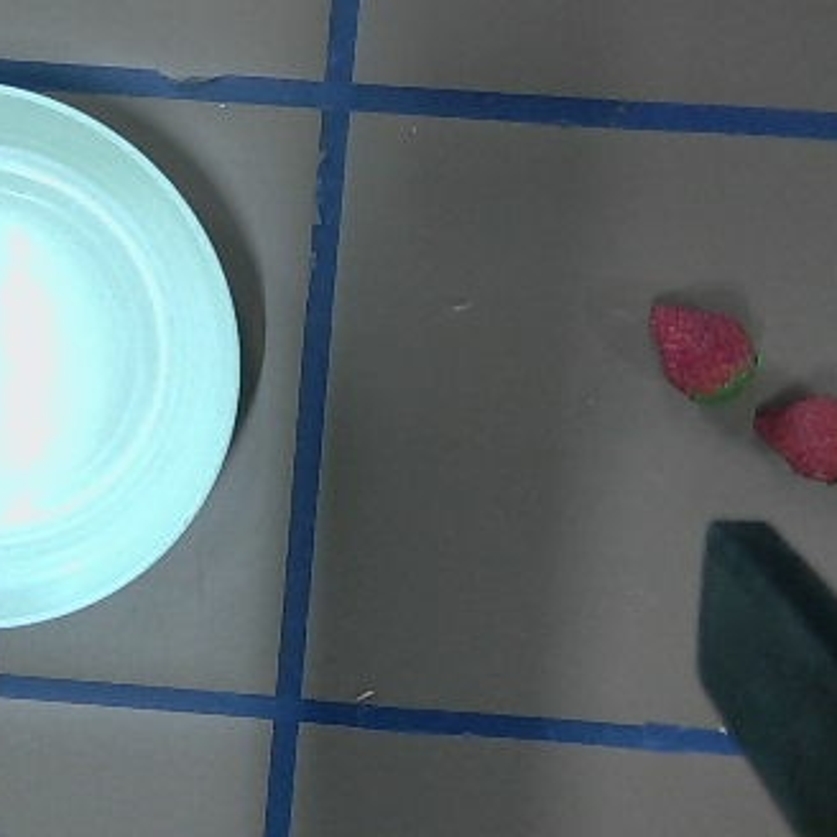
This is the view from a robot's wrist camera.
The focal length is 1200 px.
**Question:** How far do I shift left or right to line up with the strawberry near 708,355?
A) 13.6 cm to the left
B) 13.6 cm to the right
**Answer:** B)

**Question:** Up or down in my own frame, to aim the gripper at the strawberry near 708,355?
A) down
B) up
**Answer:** A)

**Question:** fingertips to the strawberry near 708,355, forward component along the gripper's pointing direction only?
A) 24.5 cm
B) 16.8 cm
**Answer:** A)

